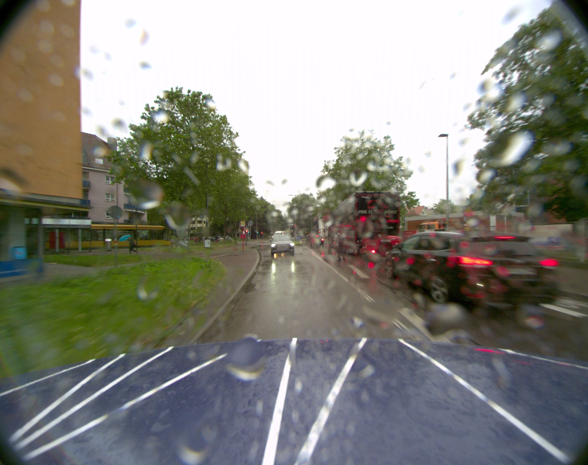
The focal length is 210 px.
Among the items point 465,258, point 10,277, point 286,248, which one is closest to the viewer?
point 465,258

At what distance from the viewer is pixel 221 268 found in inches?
366

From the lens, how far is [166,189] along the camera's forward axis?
21775 millimetres

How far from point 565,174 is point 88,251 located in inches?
1311

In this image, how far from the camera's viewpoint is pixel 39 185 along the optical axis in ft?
25.7

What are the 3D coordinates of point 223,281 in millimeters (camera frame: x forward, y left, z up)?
(7326, 2558, -1656)

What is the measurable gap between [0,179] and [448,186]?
74.3 ft

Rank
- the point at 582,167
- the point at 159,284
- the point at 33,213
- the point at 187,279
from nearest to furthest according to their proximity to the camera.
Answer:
the point at 159,284 → the point at 187,279 → the point at 33,213 → the point at 582,167

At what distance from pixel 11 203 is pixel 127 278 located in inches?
158

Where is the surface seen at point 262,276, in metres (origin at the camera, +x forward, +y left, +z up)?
(8.51, 1.34, -1.72)

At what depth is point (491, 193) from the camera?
1117 centimetres

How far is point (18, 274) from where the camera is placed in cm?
719

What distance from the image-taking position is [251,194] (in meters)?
41.5

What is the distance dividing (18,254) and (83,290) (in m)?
4.70

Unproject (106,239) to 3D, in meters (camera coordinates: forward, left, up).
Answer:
(22.45, 20.53, -0.56)

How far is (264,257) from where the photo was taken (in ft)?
50.7

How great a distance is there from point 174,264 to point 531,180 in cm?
1637

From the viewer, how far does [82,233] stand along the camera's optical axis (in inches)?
766

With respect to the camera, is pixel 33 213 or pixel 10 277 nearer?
pixel 10 277

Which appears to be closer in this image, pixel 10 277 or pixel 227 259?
pixel 10 277

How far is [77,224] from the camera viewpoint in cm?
1946

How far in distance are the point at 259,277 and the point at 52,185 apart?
8.91m

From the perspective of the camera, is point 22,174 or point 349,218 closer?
point 22,174
